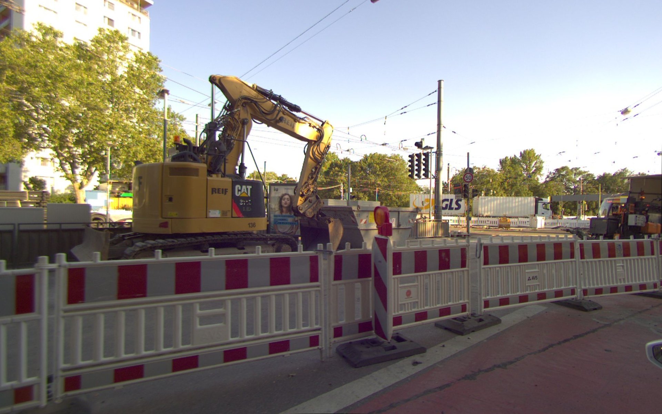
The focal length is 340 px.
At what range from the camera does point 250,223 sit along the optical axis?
7.61 metres

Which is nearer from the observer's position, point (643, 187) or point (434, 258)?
point (434, 258)

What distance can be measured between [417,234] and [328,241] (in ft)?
30.1

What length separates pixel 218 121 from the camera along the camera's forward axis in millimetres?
7771

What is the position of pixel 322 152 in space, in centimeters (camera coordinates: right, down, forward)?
(-32, -166, 1029)

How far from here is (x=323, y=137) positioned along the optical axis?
1028 centimetres

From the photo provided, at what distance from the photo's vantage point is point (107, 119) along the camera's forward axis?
95.8 feet

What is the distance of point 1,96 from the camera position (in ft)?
86.7

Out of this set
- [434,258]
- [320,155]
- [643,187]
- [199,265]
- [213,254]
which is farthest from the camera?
[643,187]

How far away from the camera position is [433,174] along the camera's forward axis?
60.4 feet

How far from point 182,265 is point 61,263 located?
3.20 m

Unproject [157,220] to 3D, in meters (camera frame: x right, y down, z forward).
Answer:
(-3.46, 0.21, 6.66)

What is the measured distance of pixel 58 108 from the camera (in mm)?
27441

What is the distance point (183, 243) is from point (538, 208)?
163ft

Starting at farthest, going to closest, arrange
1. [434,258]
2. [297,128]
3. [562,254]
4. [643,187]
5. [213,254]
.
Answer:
[643,187] > [297,128] > [213,254] > [562,254] > [434,258]

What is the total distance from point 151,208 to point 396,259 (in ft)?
17.0

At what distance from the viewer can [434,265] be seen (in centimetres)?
421

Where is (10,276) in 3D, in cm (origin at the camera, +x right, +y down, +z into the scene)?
(-609, 121, 639)

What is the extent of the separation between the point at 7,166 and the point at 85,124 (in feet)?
115

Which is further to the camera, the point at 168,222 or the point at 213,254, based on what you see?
the point at 213,254

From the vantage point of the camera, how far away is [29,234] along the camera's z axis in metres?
7.43

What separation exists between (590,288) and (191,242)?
24.6 feet

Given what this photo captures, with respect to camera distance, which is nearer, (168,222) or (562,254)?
(562,254)
